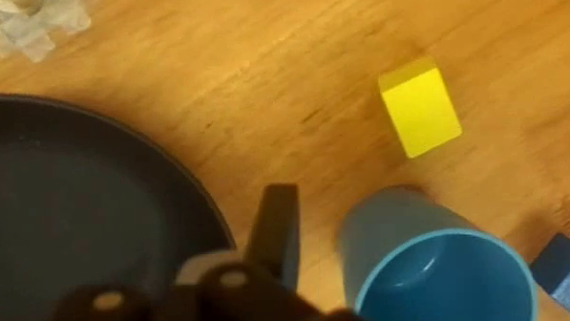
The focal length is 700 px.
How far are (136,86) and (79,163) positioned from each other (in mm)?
42

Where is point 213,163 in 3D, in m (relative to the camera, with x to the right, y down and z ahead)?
(-0.033, 0.001, 0.336)

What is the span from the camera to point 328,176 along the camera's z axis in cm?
34.4

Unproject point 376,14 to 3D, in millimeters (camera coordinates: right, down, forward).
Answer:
(43, -69, 324)

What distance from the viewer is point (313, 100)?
33.2 centimetres

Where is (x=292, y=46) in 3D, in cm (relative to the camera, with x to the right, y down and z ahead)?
(0.4, -5.3, 32.4)

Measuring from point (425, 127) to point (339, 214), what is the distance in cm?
6.7

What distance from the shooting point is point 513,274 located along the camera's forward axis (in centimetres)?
28.4

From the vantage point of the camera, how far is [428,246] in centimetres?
35.6

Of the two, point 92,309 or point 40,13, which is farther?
point 40,13

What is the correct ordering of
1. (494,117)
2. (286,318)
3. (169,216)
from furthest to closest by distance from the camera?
(494,117) > (169,216) > (286,318)

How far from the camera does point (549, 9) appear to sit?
0.332m

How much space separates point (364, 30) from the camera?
1.067 ft

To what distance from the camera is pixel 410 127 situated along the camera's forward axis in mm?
311

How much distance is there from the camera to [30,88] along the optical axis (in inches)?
12.45

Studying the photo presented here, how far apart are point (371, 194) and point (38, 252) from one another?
15.7 cm

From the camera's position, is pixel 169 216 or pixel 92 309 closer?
pixel 92 309

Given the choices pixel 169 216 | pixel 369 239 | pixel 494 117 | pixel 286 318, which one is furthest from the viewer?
pixel 494 117

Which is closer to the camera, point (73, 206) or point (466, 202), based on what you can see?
point (73, 206)

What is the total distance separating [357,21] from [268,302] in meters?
0.233

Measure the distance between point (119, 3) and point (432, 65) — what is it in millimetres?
140

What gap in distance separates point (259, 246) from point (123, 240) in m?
0.220

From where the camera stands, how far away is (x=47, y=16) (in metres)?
0.308
